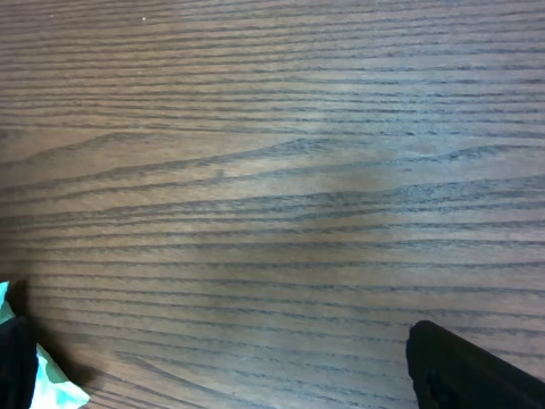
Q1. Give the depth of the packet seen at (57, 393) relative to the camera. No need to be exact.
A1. about 199mm

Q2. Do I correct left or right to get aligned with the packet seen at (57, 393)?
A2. left

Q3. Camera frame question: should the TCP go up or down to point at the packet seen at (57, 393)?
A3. down

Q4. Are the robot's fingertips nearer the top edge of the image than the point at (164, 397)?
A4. yes

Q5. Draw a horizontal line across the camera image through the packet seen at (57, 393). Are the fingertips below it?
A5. no

